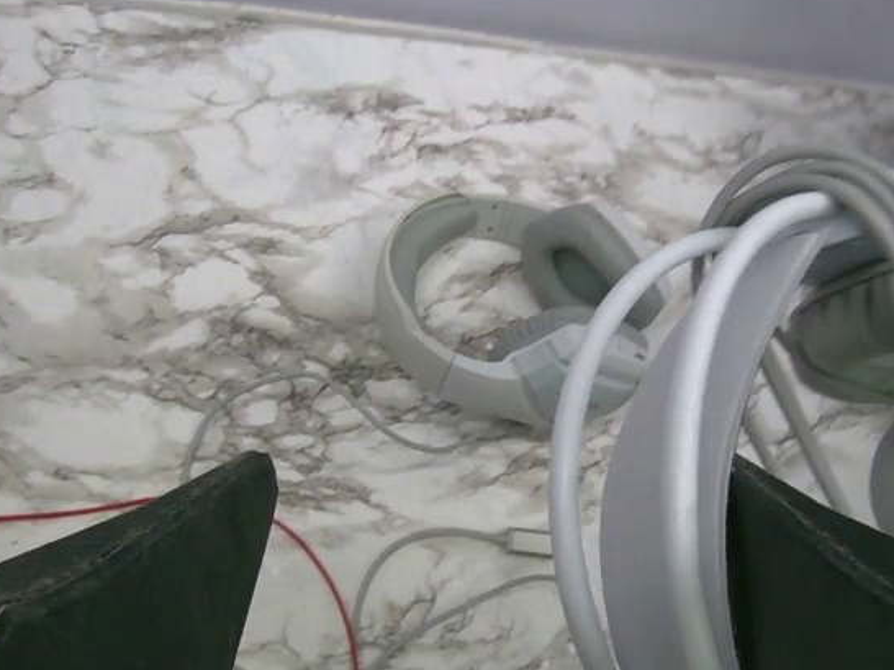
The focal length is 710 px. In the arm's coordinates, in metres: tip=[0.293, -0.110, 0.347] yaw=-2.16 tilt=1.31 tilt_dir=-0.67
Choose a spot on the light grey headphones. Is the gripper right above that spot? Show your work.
Light grey headphones: at (570, 241)
Going straight down, the gripper lands at: (347, 619)
Error right in the image: about 0.125 m
Error up in the image: about 0.254 m
Image right, in the arm's axes = (cos(yaw), sin(yaw)) = (cos(-2.16), sin(-2.16)) = (-0.556, -0.831)
Image up, in the arm's axes = (-sin(yaw), cos(yaw)) = (0.831, -0.556)
Move = error right * image right + error up * image up = 0.125 * (-0.556, -0.831) + 0.254 * (0.831, -0.556) = (0.142, -0.245) m
Goal = tip + move = (0.293, -0.110) + (0.142, -0.245) = (0.435, -0.355) m
Length of the move = sqrt(0.142^2 + (-0.245)^2) = 0.283 m
Lined up (within 0.02 m)? 0.283 >= 0.02, so no
